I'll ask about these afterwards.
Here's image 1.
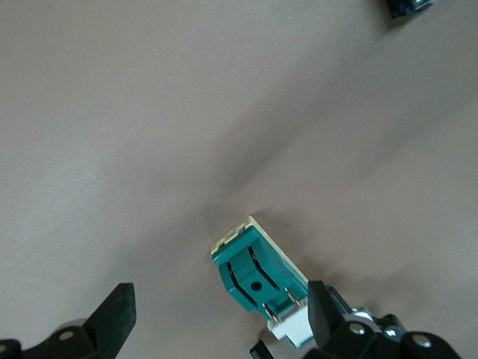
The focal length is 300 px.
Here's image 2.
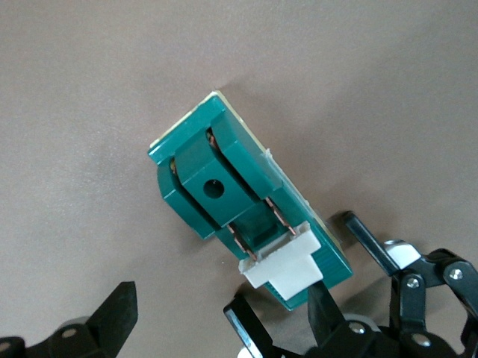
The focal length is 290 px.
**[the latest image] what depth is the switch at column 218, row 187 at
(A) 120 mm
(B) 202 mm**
A

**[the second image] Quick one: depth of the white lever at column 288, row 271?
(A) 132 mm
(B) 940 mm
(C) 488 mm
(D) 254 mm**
A

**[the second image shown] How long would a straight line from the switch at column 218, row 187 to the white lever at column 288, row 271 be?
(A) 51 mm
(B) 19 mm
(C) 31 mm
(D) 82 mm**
A

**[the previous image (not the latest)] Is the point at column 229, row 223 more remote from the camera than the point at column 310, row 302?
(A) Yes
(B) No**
A

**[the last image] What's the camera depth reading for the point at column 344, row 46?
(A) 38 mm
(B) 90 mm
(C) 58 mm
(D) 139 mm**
D

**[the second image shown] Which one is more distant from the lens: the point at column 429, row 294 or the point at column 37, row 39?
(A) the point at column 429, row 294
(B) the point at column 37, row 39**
A

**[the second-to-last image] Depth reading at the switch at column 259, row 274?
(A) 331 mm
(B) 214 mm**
B

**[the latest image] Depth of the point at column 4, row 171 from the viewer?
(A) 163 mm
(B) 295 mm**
A

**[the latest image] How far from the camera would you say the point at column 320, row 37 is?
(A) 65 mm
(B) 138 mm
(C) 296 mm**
B

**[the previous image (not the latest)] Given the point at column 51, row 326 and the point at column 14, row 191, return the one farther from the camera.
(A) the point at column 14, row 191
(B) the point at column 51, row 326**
B

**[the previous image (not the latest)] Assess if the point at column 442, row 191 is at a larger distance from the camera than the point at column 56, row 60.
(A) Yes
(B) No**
A

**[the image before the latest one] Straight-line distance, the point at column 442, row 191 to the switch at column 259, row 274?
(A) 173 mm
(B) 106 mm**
A

